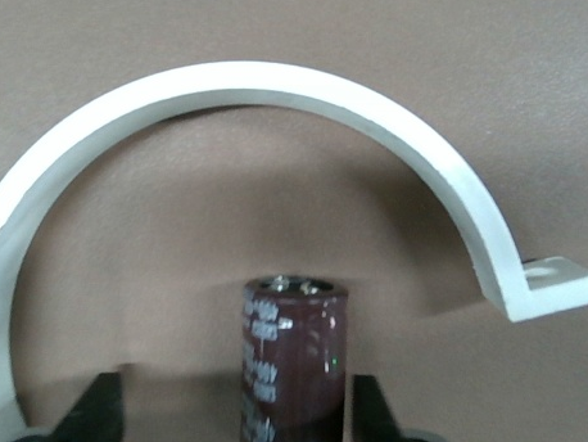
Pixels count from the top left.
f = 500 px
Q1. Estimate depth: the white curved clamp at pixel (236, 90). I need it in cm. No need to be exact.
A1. 13

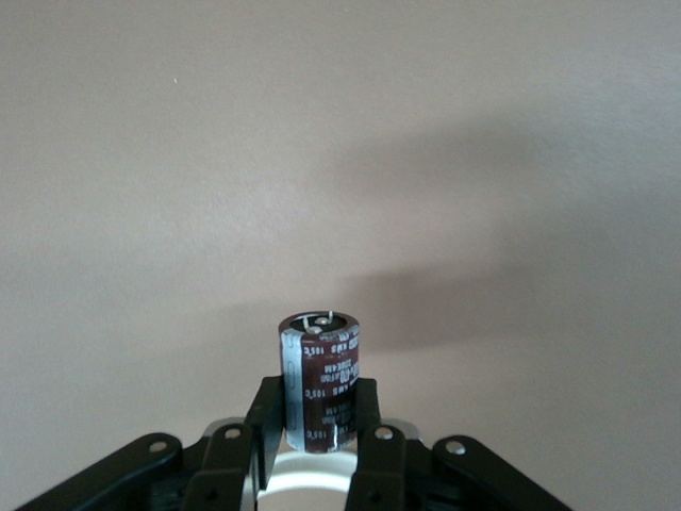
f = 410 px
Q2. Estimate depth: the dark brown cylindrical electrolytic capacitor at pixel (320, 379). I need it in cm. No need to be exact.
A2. 14

